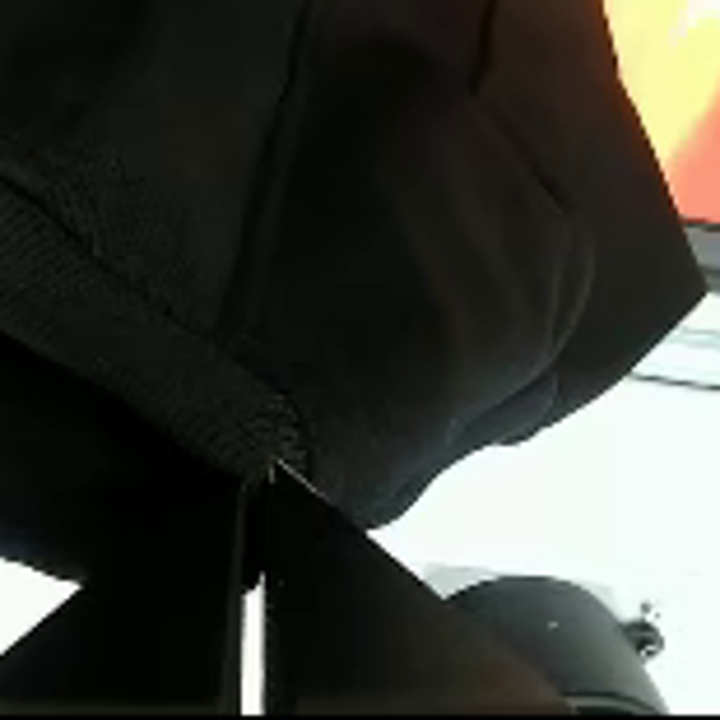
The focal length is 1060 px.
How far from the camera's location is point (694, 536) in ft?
1.529

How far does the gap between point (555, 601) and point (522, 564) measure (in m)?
0.021

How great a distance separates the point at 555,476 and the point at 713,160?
13.6 cm

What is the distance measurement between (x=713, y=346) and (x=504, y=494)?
3.92 inches

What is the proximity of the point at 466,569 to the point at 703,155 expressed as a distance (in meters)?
0.188

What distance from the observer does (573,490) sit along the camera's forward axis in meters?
0.449

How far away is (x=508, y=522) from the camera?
45.0 centimetres

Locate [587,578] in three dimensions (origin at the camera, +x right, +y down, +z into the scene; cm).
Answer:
(9.6, 9.3, 46.6)

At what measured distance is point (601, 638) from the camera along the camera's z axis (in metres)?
0.428

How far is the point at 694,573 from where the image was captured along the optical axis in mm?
473

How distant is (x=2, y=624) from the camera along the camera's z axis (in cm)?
43.5

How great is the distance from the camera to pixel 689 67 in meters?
0.386

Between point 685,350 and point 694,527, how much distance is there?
82 mm

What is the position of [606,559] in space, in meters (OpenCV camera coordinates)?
(0.104, 0.085, 0.464)

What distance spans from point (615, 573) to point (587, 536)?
0.077ft

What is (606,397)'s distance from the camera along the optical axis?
43.5cm

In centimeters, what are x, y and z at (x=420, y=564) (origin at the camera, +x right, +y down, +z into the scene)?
(2.5, 8.6, 44.8)

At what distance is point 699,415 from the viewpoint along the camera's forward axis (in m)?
0.444
